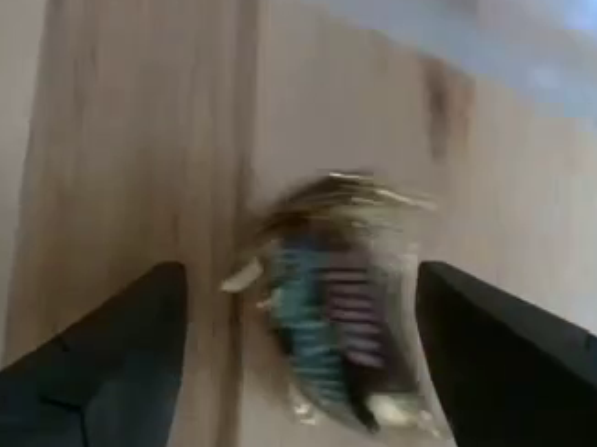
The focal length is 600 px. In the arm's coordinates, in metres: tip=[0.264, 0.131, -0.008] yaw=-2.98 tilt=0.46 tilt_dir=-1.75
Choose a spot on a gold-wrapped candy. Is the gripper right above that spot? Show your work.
Gold-wrapped candy: pixel (337, 321)
Going straight down, the gripper lands at: (310, 284)
Error right in the picture ≈ 0.003 m
Error up in the picture ≈ -0.007 m
Picture right, in the arm's axes = (cos(yaw), sin(yaw)) = (cos(-2.98), sin(-2.98)) = (-0.987, -0.161)
Picture up, in the arm's axes = (-sin(yaw), cos(yaw)) = (0.161, -0.987)
Move = error right * picture right + error up * picture up = 0.003 * (-0.987, -0.161) + (-0.007) * (0.161, -0.987) = (-0.004, 0.006) m
Target = tip + move = (0.264, 0.131) + (-0.004, 0.006) = (0.260, 0.137) m
Length of the move = sqrt((-0.004)^2 + 0.006^2) = 0.007 m
Lined up (within 0.02 m)? 0.007 < 0.02, so yes
